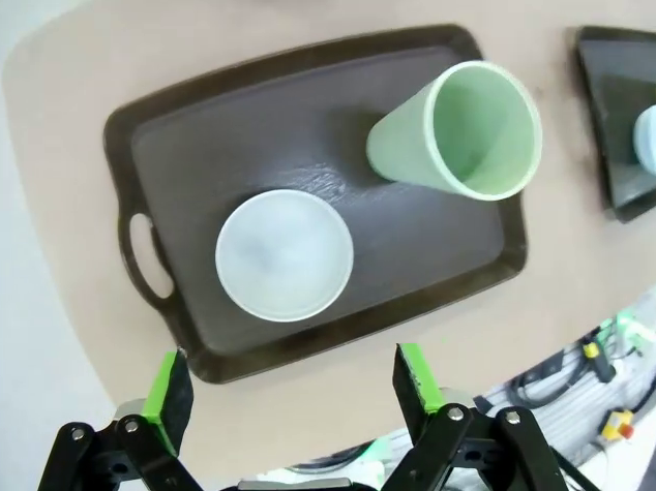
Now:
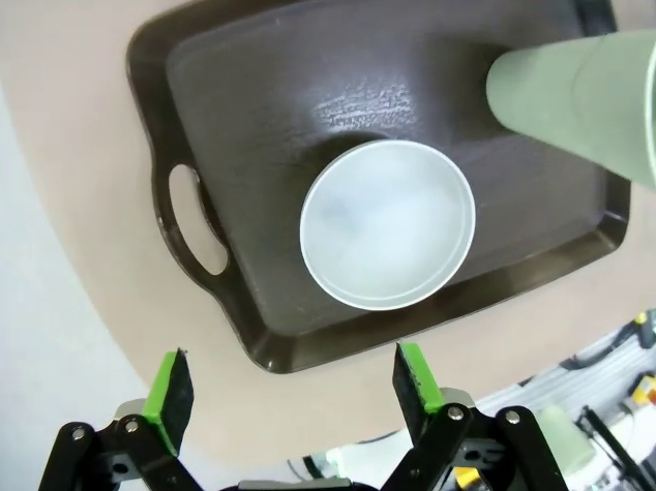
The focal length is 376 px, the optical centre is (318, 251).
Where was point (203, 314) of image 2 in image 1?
[155, 334]
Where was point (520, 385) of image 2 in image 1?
hidden
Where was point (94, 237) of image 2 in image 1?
[75, 267]
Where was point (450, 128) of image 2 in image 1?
[341, 182]
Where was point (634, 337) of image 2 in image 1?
[591, 374]
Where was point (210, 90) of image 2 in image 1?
[162, 159]
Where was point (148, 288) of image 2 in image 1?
[113, 311]
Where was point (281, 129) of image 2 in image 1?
[211, 188]
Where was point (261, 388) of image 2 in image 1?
[203, 403]
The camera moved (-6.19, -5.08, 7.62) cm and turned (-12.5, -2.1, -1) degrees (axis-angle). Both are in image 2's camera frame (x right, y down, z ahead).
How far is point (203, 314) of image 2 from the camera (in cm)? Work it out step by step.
Match in image 1: (155, 334)
Lens distortion: too large to triangulate
Depth by eye ≈ 30.7 cm
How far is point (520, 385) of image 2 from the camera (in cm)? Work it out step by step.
Match in image 1: hidden, so can't triangulate
Depth by eye ≈ 59.7 cm
